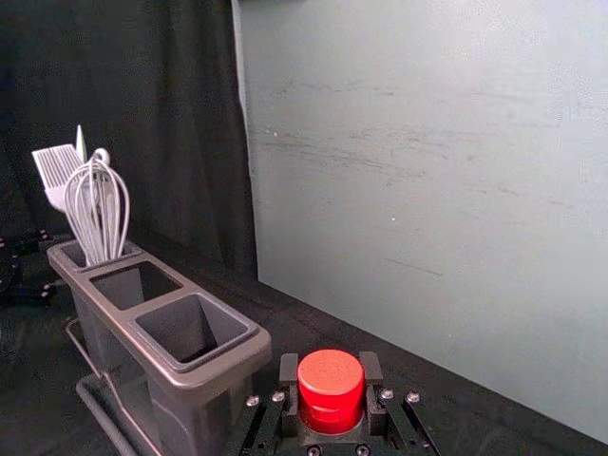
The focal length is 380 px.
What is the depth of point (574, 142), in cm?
51.5
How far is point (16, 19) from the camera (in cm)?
66.5
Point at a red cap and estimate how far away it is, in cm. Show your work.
Position in the image: (332, 379)
Edges: (331, 349), (331, 433)
Apparent span = 433 - 349 = 84 px
True span ≈ 3.1 cm
Depth = focal length * true span / apparent span = 380 * 3.1 / 84 = 14.0 cm
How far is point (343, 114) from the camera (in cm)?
74.2
